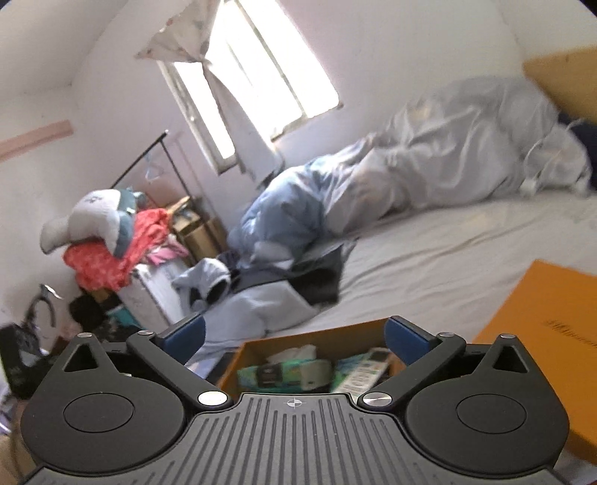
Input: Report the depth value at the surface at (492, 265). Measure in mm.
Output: About 339 millimetres
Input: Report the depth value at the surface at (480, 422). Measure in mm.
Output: About 41 millimetres
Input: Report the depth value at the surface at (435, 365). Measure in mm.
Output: About 68 millimetres
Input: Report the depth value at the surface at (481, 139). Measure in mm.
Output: About 552 millimetres
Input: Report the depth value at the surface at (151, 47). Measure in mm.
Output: About 1101 millimetres
